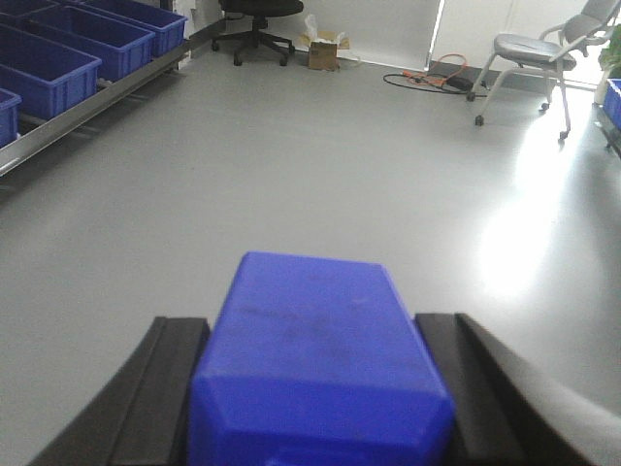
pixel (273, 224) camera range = 1.795 m
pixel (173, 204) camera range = 1.845 m
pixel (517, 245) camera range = 1.821 m
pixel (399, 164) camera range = 2.310 m
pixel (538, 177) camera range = 2.315 m
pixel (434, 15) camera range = 3.449 m
